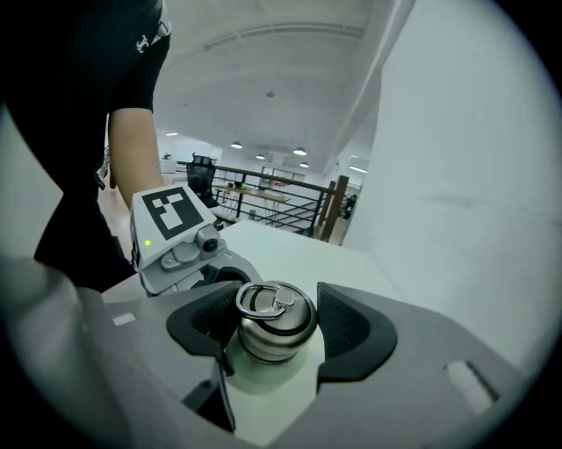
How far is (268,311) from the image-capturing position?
6.8 cm

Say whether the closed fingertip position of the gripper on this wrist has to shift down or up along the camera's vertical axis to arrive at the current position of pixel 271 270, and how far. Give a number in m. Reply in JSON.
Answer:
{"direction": "down", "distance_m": 0.065}

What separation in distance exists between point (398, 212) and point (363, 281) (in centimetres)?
29.6

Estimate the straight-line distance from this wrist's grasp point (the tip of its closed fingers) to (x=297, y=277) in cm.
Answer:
21.4

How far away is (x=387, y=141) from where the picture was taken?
53.7 centimetres

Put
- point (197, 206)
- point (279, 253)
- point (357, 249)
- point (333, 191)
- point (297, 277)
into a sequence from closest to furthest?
point (197, 206) → point (297, 277) → point (279, 253) → point (357, 249) → point (333, 191)

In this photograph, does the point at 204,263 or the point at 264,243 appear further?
the point at 264,243

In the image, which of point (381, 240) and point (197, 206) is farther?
point (381, 240)

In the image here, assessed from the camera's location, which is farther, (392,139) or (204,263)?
(392,139)

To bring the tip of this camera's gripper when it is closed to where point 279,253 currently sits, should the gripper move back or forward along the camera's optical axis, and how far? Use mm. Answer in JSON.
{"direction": "forward", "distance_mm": 274}

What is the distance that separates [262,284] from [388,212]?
60.0 centimetres

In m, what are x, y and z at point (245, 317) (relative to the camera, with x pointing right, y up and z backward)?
(-0.021, -0.055, -0.064)

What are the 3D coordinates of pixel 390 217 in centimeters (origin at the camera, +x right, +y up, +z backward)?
(43.4, 1.6, -44.6)

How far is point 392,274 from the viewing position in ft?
1.11

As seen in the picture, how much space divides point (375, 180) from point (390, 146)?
0.20 meters

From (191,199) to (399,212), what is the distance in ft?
1.93

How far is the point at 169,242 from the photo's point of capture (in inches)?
3.37

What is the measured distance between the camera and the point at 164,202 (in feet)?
0.31

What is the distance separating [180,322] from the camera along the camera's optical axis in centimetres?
3.7

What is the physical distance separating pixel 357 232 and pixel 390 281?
43.7cm

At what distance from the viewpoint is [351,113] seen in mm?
1444

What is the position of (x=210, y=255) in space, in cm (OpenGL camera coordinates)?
(-7.3, -3.5, -12.2)

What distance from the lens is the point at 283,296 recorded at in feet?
0.25

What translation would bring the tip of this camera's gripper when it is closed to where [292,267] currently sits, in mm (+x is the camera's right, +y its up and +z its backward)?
(34, -69, -225)

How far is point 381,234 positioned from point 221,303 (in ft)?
2.02

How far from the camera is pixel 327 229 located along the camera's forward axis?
2.17 metres

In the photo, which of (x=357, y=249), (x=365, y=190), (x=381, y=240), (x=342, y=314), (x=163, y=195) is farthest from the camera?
(x=365, y=190)
